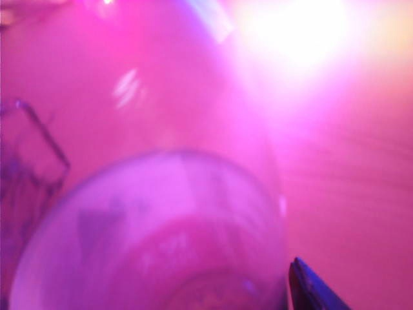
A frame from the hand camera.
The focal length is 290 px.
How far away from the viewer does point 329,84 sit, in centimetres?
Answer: About 31.9 centimetres
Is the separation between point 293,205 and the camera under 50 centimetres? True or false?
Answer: True
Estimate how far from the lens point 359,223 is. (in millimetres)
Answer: About 201 millimetres
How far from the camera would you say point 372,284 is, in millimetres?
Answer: About 173 millimetres
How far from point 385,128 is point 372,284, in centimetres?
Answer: About 14.3 centimetres
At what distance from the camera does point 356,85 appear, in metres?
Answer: About 0.309 metres
